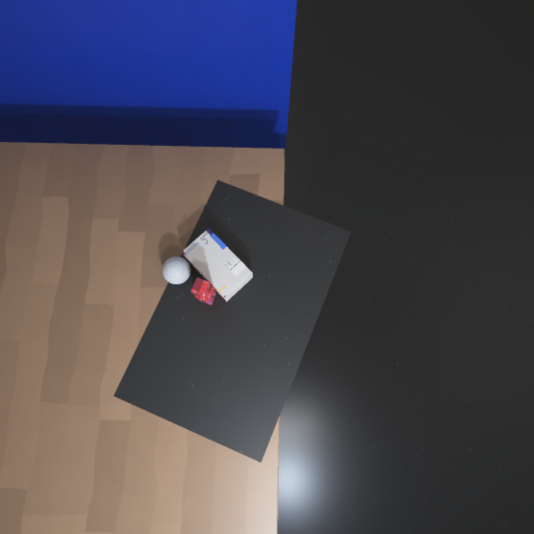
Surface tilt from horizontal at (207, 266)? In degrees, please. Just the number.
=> 0
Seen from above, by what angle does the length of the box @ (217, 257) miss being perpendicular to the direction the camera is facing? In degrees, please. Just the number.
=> 46
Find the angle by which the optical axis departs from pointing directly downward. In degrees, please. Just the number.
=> 14
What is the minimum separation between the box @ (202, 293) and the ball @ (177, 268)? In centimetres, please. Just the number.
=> 4
